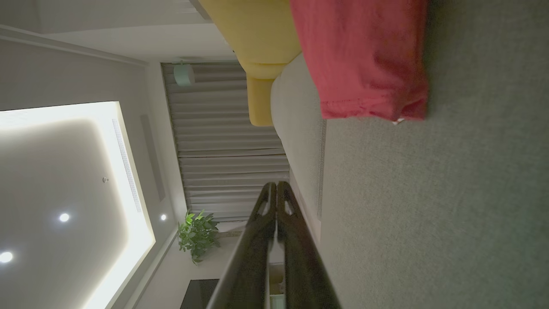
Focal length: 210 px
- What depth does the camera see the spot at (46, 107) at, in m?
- About 1.753 metres
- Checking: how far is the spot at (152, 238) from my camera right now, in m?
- About 3.144 metres
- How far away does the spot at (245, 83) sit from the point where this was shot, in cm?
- About 339.1 centimetres
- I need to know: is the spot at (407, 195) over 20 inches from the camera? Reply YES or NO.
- NO
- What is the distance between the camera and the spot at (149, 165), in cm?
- About 339.8 centimetres
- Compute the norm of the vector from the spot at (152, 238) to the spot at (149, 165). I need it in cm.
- About 114.2 centimetres
